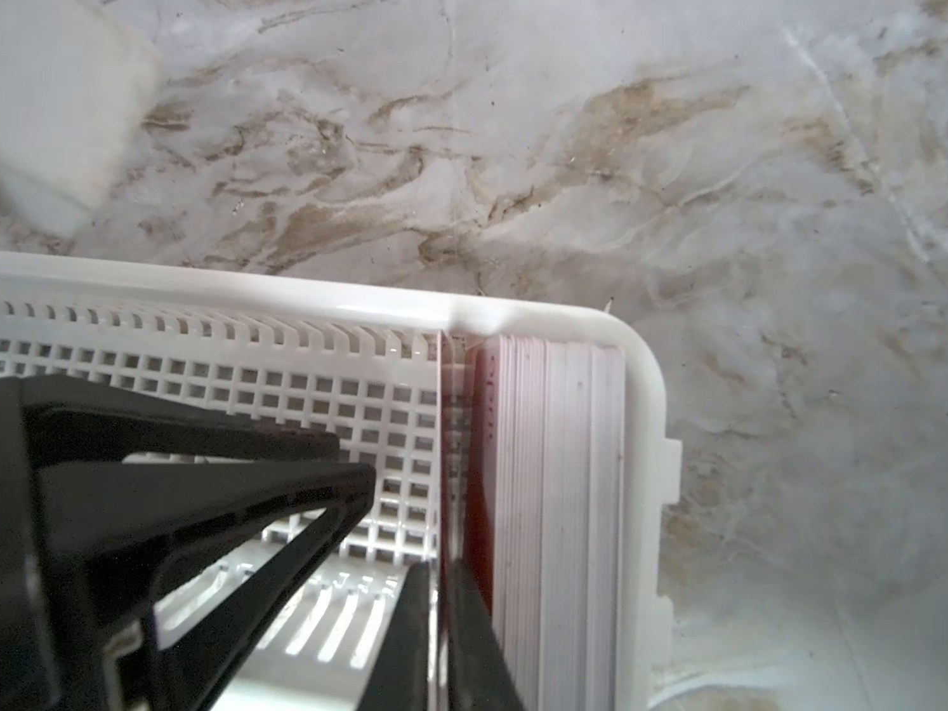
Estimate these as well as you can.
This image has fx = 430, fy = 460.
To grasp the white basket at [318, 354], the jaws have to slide left.
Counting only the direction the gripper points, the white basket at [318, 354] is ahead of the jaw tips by 7.5 centimeters.
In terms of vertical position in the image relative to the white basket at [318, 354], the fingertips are further down.
